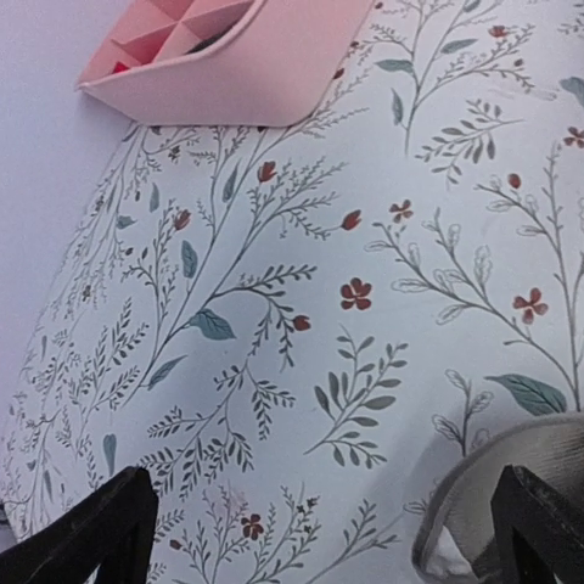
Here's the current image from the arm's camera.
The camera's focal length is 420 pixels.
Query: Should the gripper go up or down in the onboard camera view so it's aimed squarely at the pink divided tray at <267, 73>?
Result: up
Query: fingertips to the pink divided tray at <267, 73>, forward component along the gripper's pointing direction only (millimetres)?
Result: 167
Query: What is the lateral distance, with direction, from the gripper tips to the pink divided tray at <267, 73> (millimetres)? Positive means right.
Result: -31
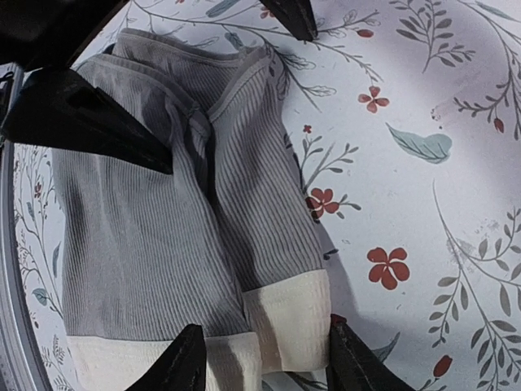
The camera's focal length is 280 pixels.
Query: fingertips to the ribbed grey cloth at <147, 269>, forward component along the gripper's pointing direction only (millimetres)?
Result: 29
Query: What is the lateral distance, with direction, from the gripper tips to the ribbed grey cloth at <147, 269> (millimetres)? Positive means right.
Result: -54
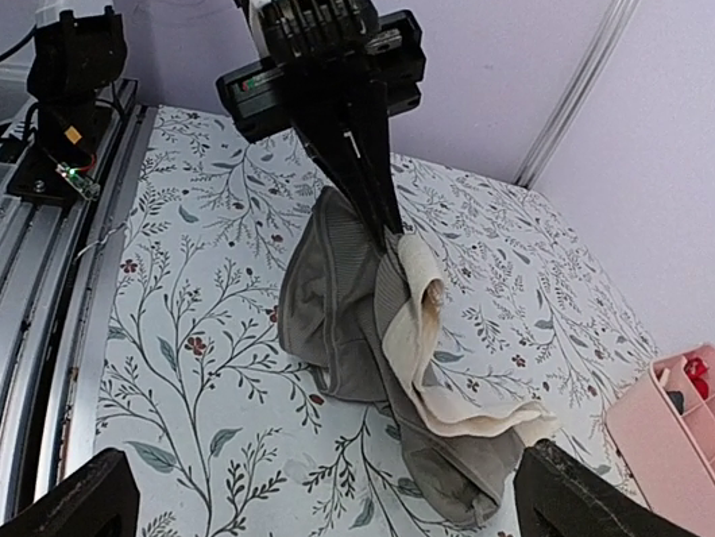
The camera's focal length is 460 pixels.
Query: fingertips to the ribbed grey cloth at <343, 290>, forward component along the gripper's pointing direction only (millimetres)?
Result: 167
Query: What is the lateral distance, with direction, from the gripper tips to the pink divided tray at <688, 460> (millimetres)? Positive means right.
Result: 327
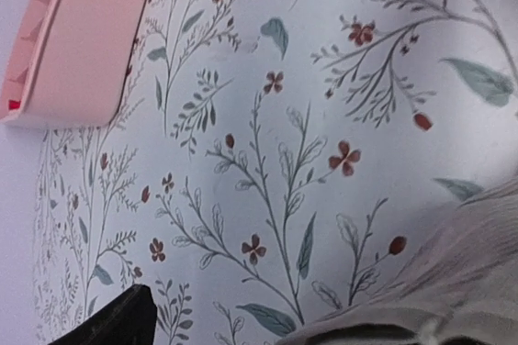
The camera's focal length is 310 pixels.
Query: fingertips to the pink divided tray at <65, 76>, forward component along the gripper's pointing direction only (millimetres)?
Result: 126
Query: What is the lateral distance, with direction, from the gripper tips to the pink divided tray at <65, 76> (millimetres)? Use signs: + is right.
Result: -156
